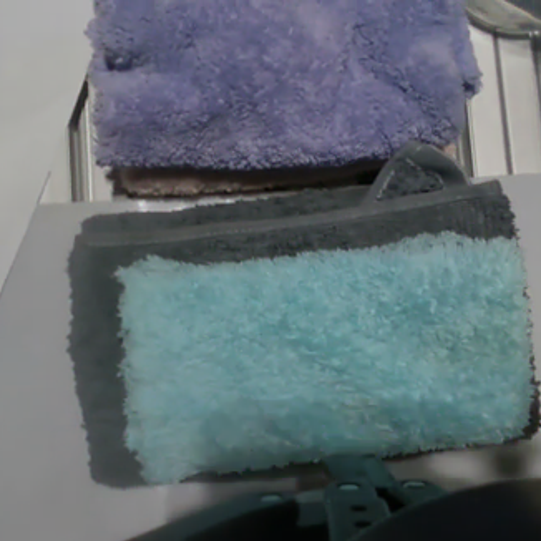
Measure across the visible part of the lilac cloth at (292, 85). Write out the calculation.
Physical size ≈ 15.9 cm
Edges: (92, 85), (478, 85)
Size in the image = 478 - 92 = 386 px
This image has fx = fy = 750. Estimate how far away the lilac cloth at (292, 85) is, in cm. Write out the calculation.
Depth = focal length × physical size / size in the image = 750 × 15.9 / 386 = 30.9 cm
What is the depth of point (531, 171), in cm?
36.2
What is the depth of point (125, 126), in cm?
30.2
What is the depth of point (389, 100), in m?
0.304
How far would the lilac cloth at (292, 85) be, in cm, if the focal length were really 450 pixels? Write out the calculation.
Depth = focal length × physical size / size in the image = 450 × 15.9 / 386 = 18.5 cm
